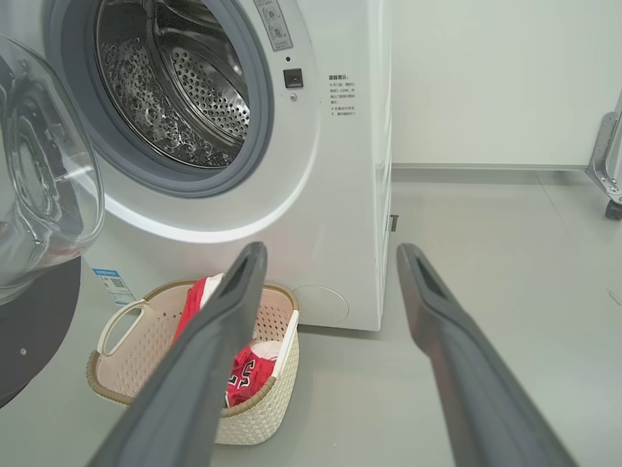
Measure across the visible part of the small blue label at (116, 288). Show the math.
Real size ≈ 8.8 cm
Endpoints: (103, 269), (128, 304)
Size in the image = sqrt((128 - 103)^2 + (304 - 269)^2) = 43 px
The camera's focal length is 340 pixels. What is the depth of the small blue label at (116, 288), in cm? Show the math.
Depth = focal length * real size / size in the image = 340 * 8.8 / 43 = 69.6 cm
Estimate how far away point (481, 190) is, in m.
0.992
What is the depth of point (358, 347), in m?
0.606
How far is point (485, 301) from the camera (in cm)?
65.4
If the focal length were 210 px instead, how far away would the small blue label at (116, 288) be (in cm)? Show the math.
Depth = focal length * real size / size in the image = 210 * 8.8 / 43 = 43.0 cm
